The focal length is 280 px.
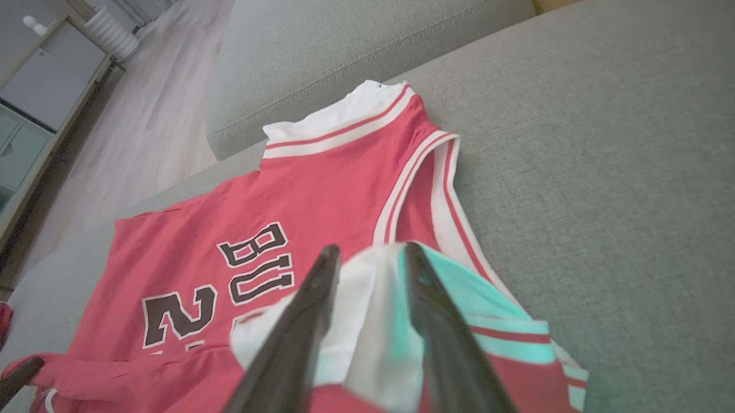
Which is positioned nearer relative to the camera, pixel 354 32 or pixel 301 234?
pixel 301 234

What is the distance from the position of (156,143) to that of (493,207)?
168.9 centimetres

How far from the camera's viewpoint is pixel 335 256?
0.102 meters

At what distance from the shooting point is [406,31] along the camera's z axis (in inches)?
14.61

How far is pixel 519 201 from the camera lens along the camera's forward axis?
6.75 inches

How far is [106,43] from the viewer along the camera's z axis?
2.240 m

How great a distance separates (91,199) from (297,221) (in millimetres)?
1822

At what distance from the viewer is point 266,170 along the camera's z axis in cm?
25.7

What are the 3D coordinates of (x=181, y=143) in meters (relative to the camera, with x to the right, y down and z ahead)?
(-0.837, -0.389, 1.254)

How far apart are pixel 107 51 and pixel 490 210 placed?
10.978 feet

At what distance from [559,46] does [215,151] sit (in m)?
0.496

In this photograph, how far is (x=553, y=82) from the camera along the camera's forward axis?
0.674 ft

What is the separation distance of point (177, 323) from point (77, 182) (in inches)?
83.79

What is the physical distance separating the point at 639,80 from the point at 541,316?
0.587ft

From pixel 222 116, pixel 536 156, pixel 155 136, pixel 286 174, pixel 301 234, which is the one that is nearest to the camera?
pixel 536 156

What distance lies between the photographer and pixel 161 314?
0.235 m

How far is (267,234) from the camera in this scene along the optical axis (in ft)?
0.732

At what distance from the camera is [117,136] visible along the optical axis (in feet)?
5.422

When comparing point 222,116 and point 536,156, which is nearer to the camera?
point 536,156

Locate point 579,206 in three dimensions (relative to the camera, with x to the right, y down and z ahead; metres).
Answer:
(0.120, -0.013, 0.158)

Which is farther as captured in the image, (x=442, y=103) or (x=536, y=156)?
(x=442, y=103)

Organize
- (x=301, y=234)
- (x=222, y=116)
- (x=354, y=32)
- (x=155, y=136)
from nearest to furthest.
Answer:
(x=301, y=234) < (x=354, y=32) < (x=222, y=116) < (x=155, y=136)

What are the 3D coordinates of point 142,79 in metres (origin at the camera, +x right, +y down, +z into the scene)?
(-1.654, -1.102, 2.003)
